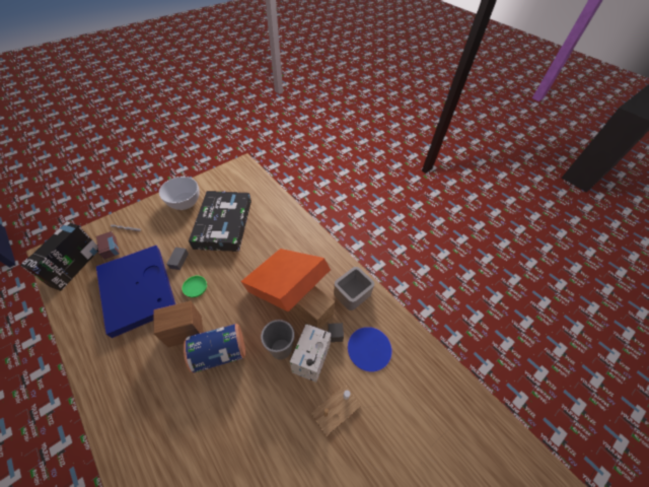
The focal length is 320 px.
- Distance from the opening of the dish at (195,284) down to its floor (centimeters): 0.7
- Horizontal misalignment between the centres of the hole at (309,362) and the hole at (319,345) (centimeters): 3.7
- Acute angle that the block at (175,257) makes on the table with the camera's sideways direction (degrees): 82
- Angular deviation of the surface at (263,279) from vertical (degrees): 54
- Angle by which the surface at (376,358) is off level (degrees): 0
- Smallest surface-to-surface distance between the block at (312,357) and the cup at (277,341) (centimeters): 1.1
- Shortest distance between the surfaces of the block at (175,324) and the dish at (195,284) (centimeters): 5.3
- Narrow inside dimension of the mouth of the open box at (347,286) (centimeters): 5.6
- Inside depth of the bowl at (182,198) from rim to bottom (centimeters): 4.8
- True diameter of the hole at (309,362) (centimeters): 1.5
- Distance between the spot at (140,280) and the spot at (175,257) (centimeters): 9.7
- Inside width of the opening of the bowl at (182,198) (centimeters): 10.4
